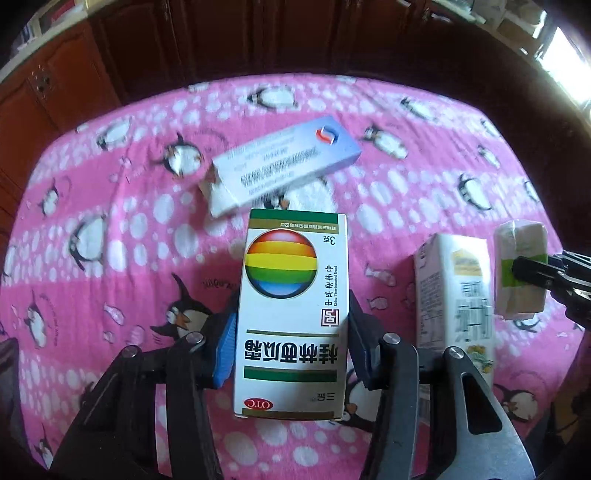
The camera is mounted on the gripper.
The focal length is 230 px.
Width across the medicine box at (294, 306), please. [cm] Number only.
4.9
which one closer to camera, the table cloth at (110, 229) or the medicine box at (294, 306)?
medicine box
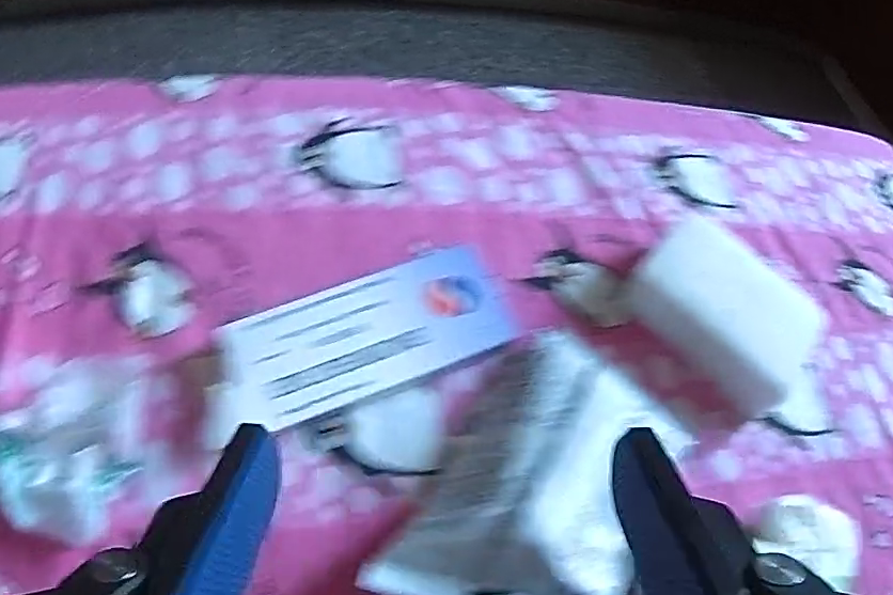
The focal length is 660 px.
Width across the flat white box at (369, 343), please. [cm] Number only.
4.6
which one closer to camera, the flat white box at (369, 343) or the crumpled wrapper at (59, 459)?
crumpled wrapper
